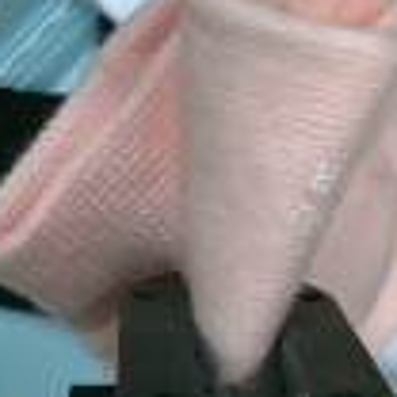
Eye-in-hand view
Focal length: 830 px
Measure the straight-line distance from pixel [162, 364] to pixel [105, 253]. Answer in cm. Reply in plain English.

3.2 cm

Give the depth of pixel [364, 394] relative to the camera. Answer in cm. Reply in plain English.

It's about 8.5 cm away.

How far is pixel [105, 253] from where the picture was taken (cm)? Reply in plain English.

That's 11.7 cm.

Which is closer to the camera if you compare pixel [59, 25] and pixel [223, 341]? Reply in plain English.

Pixel [223, 341] is closest.

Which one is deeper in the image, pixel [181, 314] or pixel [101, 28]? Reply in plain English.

Pixel [101, 28], I'd say.

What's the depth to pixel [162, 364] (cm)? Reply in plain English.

8.8 cm.

